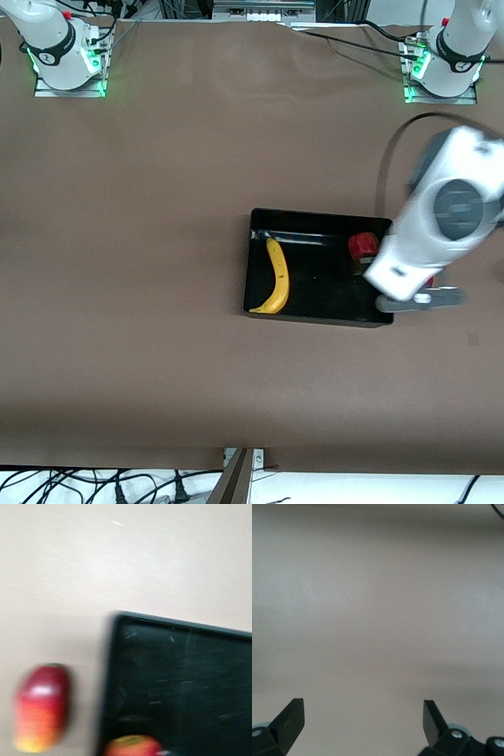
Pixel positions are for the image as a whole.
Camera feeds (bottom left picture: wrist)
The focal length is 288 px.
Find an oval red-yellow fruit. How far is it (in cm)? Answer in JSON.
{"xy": [41, 707], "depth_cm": 33.6}
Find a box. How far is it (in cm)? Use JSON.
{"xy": [200, 674], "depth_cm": 37.0}
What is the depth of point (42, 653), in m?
0.38
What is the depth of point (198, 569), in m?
0.34
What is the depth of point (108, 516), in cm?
33.7
